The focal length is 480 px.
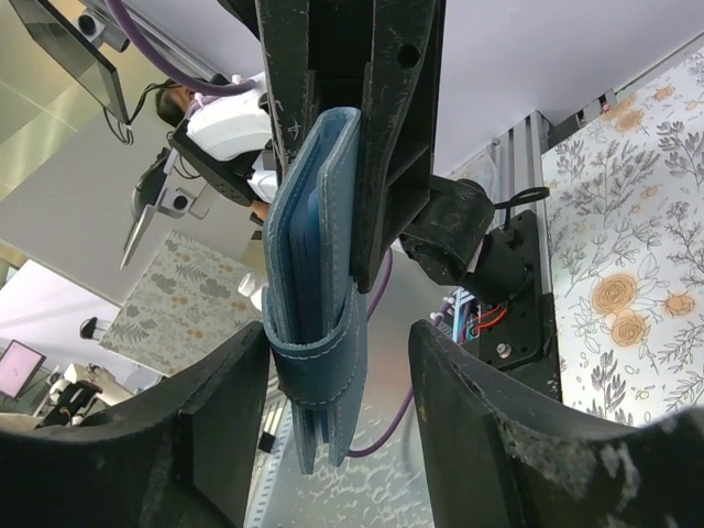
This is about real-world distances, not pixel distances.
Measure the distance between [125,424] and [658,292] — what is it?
1.340ft

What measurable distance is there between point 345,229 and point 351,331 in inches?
1.12

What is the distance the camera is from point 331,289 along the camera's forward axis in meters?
0.121

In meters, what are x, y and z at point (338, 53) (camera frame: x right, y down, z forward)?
(-0.005, -0.080, 0.180)

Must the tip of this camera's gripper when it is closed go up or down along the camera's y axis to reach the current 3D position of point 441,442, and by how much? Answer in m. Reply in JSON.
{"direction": "down", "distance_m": 0.018}

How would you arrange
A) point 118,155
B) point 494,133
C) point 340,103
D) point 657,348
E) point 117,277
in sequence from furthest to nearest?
point 118,155
point 117,277
point 494,133
point 657,348
point 340,103

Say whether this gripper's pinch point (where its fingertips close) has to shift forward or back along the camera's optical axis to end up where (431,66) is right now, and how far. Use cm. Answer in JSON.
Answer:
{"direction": "forward", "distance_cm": 3.5}

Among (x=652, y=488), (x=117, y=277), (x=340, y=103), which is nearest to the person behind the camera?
(x=652, y=488)

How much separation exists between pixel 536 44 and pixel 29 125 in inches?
141.73

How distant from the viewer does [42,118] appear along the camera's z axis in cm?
312.8

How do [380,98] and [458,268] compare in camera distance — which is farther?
[458,268]

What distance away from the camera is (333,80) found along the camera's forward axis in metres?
0.184

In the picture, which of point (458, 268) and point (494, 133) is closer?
point (458, 268)

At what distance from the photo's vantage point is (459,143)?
0.767 m

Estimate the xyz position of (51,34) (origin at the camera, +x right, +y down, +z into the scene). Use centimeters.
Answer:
(-41.3, -31.5, 64.0)

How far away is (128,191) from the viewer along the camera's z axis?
226.2 centimetres

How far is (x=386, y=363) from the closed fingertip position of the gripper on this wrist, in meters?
0.489

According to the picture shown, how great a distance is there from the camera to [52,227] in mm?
2034

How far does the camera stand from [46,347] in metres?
2.938

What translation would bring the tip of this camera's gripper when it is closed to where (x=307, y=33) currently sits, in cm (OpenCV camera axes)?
(-1.1, -10.0, 1.7)

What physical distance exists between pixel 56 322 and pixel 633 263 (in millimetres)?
3390

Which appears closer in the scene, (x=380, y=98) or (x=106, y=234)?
(x=380, y=98)

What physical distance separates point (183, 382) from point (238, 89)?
1.193 feet

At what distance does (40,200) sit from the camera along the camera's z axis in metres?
2.050

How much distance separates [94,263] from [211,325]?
1.905 feet

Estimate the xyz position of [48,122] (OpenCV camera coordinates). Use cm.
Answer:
(-204.8, -95.4, 314.3)

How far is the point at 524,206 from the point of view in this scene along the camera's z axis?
576mm
